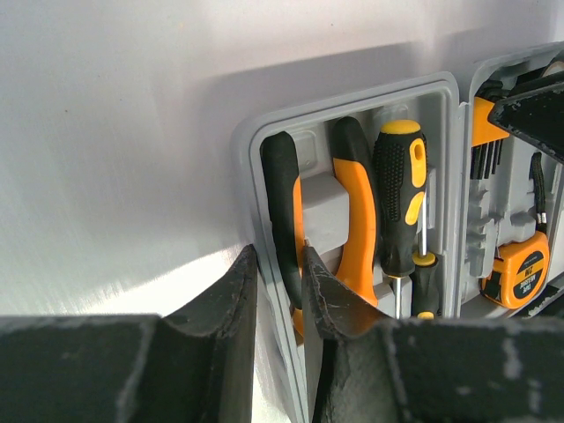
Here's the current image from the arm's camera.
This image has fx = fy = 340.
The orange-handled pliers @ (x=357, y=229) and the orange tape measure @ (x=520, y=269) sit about 19.6 cm from each other.
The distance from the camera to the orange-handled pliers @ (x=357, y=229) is 16.2 cm.
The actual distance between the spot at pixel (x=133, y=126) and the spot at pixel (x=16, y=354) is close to 10.5 cm.
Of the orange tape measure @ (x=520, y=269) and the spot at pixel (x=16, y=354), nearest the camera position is the spot at pixel (x=16, y=354).
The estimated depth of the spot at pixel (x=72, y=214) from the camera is 12.1 cm.
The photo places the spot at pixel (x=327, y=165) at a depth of 16.3 cm.
